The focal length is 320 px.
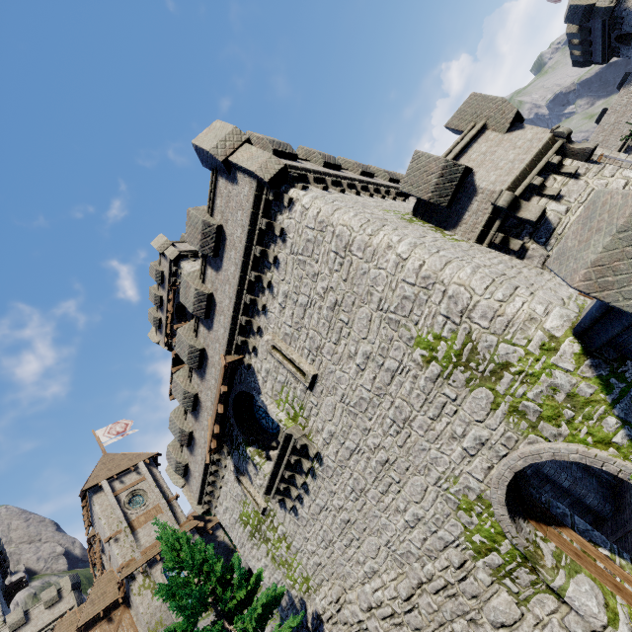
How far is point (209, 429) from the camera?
15852mm

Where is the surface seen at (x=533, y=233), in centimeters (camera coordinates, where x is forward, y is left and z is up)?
(998, -688, 261)

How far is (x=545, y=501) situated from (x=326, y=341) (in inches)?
293

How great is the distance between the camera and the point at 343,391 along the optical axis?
33.8ft

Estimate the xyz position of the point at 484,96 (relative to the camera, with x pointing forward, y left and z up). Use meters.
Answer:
(11.20, -5.97, 7.79)

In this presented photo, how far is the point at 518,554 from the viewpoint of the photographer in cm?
757

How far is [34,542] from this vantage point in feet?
262

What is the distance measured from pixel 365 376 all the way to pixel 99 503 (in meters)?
33.6

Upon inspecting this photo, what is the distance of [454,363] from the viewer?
7684 mm

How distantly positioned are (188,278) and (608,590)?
15912 mm

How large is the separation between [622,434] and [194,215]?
13.8 m

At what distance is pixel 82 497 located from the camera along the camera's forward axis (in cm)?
2998

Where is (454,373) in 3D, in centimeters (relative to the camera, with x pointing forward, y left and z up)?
(773, -339, -141)

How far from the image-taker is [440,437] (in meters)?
8.31

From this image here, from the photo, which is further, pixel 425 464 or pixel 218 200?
pixel 218 200

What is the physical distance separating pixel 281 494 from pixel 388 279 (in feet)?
34.7

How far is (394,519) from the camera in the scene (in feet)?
32.6

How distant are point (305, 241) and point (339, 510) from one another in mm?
9677

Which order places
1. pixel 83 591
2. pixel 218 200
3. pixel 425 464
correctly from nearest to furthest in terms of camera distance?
pixel 425 464
pixel 218 200
pixel 83 591

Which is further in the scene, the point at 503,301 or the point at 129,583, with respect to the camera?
the point at 129,583

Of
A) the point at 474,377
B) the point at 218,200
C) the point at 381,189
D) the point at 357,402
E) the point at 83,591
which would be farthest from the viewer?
the point at 83,591

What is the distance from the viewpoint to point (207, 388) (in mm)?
15711

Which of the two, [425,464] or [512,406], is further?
[425,464]
